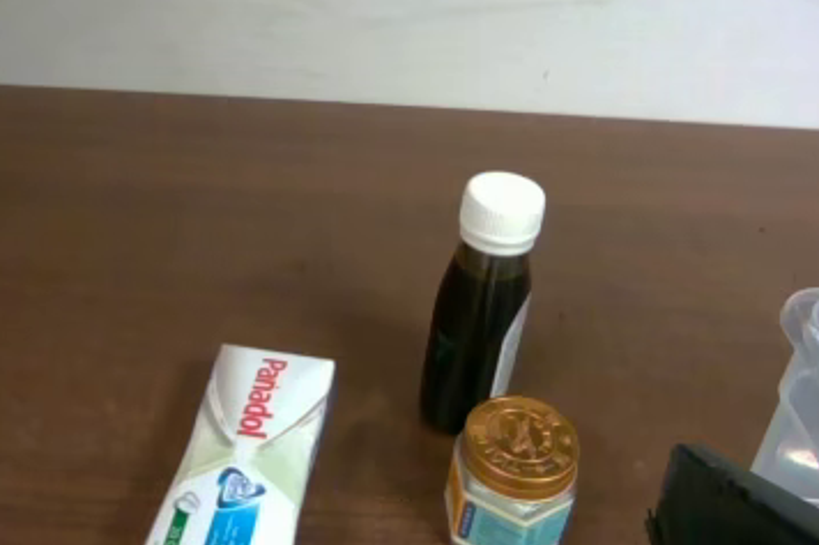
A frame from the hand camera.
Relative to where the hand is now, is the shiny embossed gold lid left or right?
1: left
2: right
2

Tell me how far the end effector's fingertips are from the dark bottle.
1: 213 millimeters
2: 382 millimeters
1

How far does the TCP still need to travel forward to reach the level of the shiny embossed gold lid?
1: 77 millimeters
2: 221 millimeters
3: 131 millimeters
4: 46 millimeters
3

